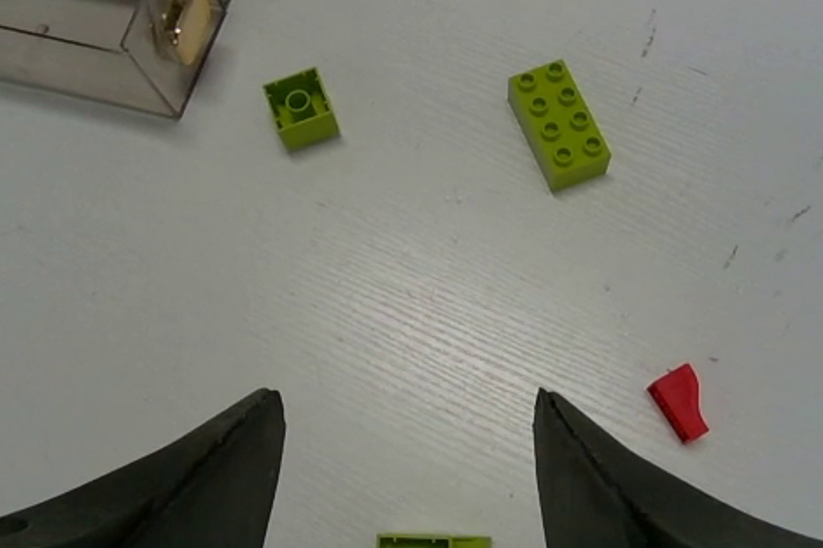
The way the small red lego @ (675, 391) must go, vertically in the frame, to land at the lime-green brick @ (550, 109) is up.
Which way the lime-green brick @ (550, 109) moves to reach the lime square lego @ (305, 119), left or right in the image: left.
from the camera's view, the small red lego @ (675, 391) is, relative to the lime-green brick @ (550, 109), on the right.
In image terms, the vertical direction the small red lego @ (675, 391) must move to reach the lime square lego @ (305, 119) is up.
